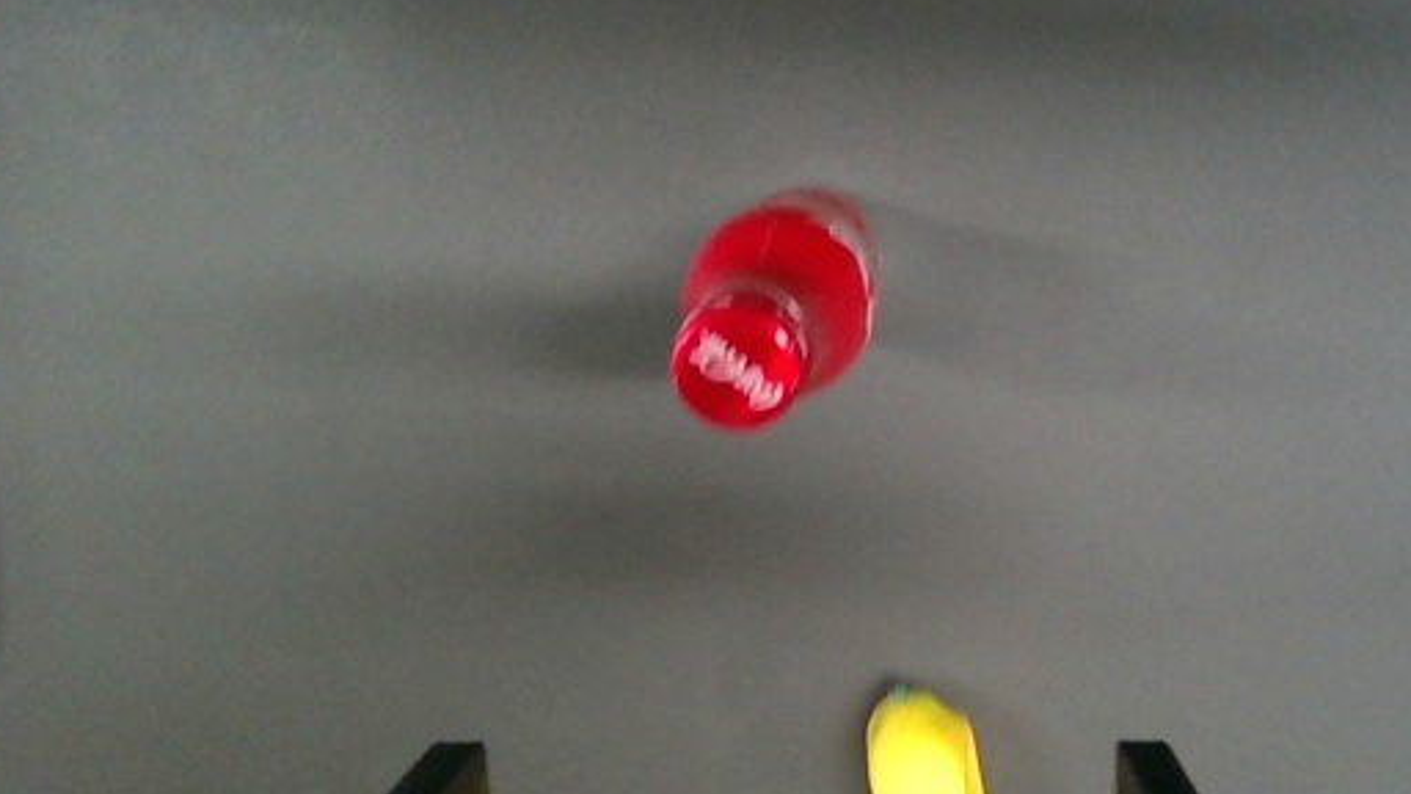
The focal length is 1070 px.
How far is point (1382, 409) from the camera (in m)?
0.391
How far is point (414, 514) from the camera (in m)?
0.411
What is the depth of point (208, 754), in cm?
43.9
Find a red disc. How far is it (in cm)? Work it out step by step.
Position in the image: (742, 348)
Edge pixels: (709, 421), (770, 298)
Apparent size = sqrt((770 - 709)**2 + (421 - 298)**2) = 137 px
True size ~ 2.8 cm
Distance from the camera = focal length * true size / apparent size = 1070 * 2.8 / 137 = 21.9 cm
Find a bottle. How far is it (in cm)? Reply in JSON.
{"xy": [778, 285], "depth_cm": 22.5}
